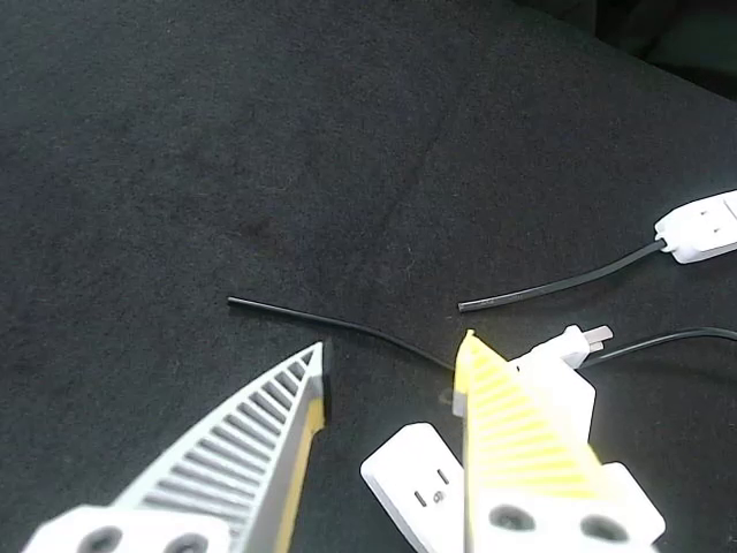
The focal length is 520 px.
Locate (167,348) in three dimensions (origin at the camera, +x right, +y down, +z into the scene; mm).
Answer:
(-77, 32, 215)

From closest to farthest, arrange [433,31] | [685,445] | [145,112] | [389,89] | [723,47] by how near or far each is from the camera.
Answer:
[685,445] < [145,112] < [389,89] < [433,31] < [723,47]

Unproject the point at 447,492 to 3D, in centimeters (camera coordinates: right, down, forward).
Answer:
(3.3, 8.0, 19.0)

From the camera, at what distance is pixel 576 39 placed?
1.204 feet

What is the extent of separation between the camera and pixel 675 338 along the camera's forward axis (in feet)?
0.87

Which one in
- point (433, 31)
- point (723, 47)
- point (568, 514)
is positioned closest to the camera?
point (568, 514)

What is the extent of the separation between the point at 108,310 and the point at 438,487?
0.15 metres

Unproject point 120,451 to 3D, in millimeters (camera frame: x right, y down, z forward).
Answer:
(-87, 67, 194)

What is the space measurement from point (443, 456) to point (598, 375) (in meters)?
0.10

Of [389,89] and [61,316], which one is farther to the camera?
[389,89]

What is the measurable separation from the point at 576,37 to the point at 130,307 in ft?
1.12

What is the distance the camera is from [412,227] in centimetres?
26.6

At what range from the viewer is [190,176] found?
0.26 m

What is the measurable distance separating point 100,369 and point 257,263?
77 millimetres

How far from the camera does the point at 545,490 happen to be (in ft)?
0.28

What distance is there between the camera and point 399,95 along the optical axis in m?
0.31

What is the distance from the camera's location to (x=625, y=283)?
0.904 feet

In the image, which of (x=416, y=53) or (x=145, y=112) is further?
(x=416, y=53)

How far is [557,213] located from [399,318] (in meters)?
0.12

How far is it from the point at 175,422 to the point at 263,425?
11.6 cm

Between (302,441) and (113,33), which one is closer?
(302,441)

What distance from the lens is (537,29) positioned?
0.36 meters

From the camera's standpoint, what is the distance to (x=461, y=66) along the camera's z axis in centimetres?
33.2
